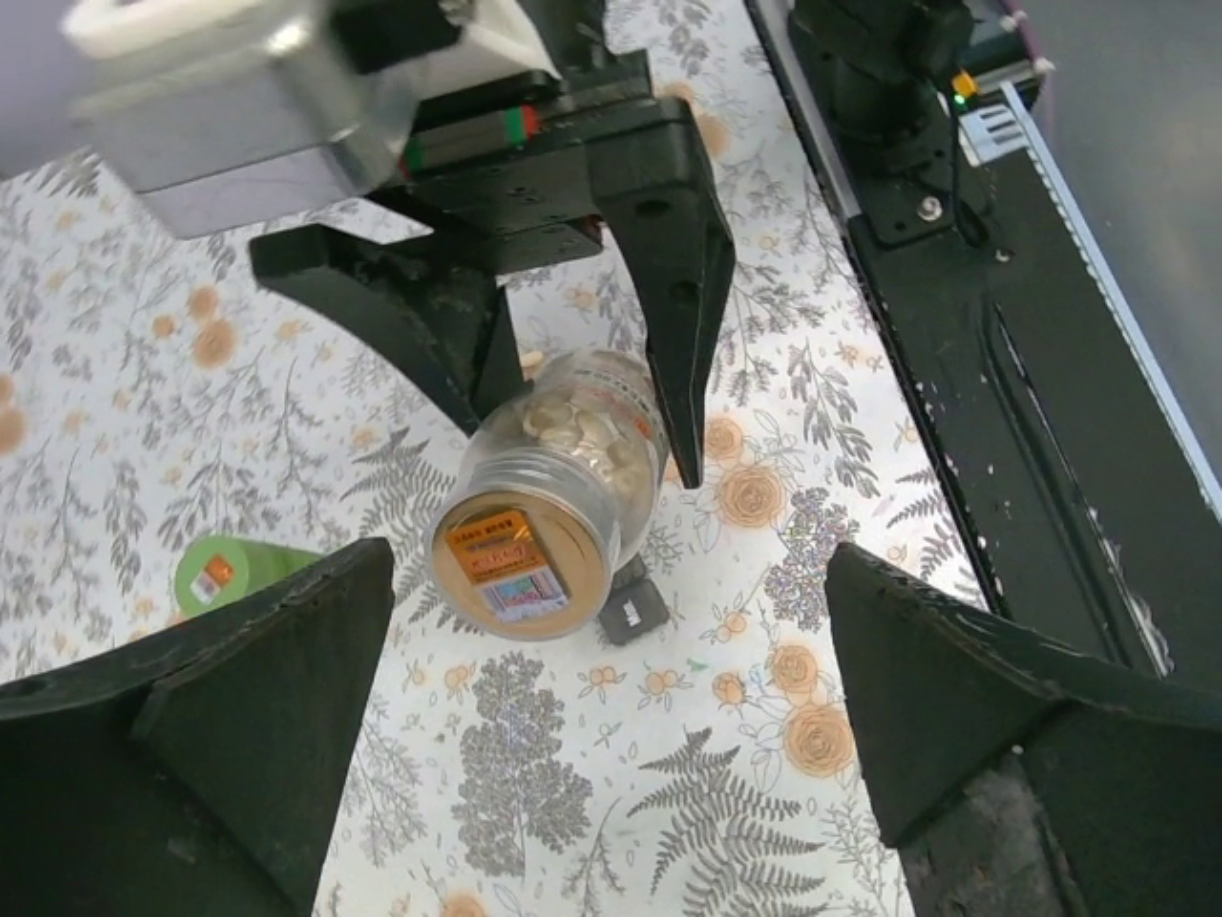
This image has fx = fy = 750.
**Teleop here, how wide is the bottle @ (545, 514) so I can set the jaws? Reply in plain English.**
A grasp on the bottle @ (545, 514) requires a jaw opening of about 4.9 centimeters.

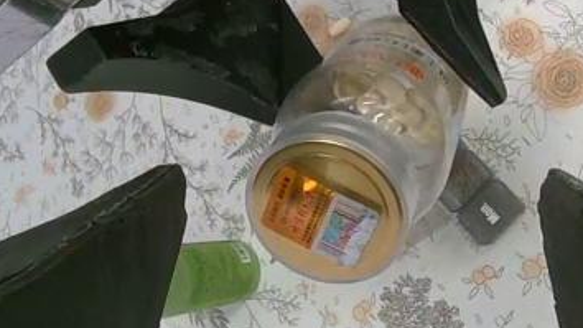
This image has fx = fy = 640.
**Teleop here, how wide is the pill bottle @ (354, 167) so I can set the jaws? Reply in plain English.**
A grasp on the pill bottle @ (354, 167) requires a jaw opening of about 5.0 centimeters.

